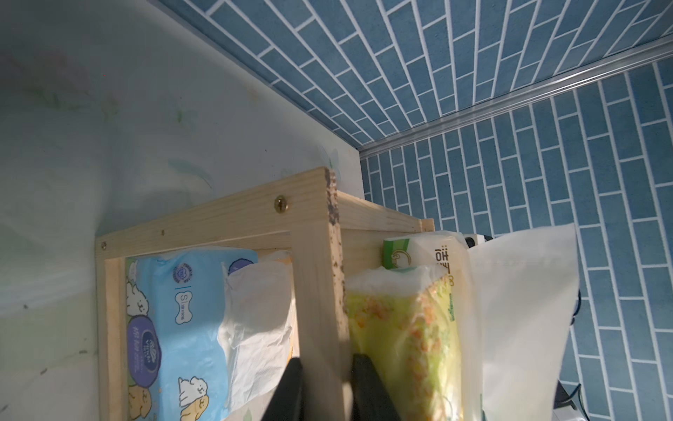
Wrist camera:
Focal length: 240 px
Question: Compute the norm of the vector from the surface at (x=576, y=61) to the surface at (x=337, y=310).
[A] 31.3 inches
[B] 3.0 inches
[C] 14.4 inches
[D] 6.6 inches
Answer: [A]

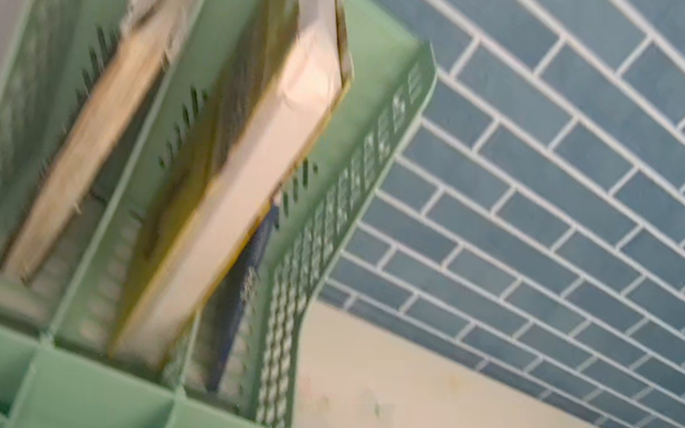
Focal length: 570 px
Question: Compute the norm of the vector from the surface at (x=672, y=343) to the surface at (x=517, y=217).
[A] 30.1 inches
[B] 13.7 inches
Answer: [B]

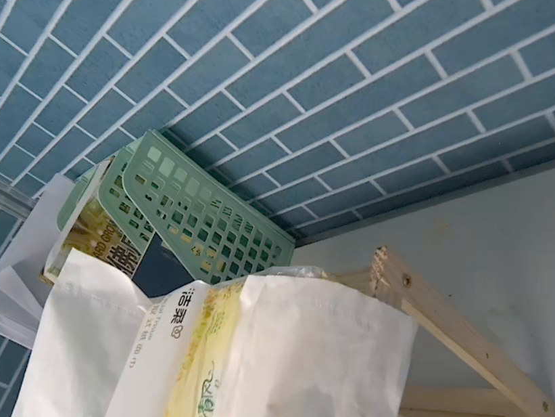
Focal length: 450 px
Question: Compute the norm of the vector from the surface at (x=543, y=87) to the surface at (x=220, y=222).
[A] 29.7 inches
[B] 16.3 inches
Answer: [B]

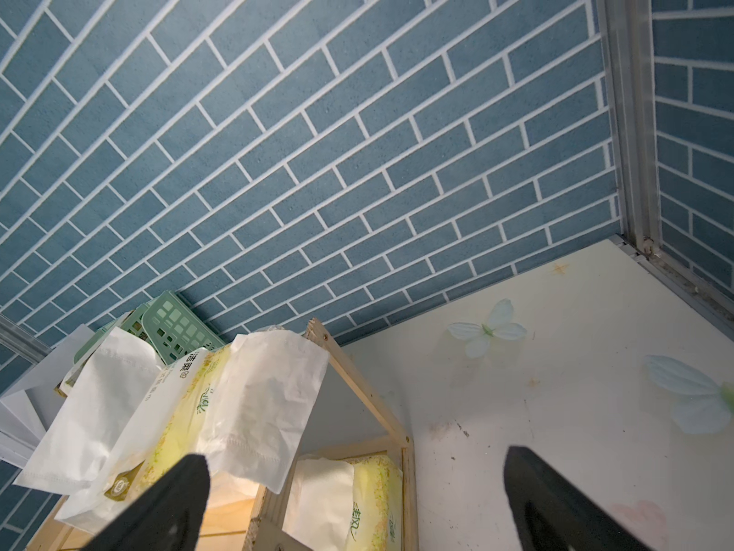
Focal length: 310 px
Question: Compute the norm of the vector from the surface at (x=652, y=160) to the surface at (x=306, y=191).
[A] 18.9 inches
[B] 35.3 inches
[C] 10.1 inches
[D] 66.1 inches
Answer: [A]

